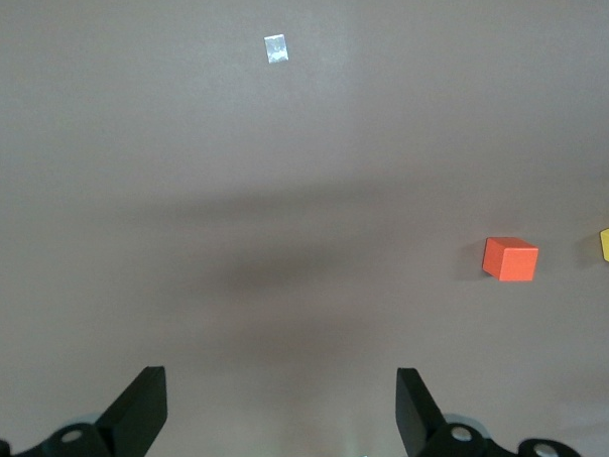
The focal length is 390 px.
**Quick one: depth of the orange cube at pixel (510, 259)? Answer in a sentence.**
I'd estimate 20.9 inches.

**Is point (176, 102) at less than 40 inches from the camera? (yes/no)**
Yes.

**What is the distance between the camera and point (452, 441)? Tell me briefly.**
About 4.0 inches.

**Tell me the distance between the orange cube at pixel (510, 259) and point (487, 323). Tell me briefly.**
Just about 5.2 inches.

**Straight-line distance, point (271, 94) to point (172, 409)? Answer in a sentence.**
I'd say 19.2 inches.

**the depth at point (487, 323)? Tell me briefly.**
Looks like 24.0 inches.

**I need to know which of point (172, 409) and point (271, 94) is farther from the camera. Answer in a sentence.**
It would be point (172, 409).

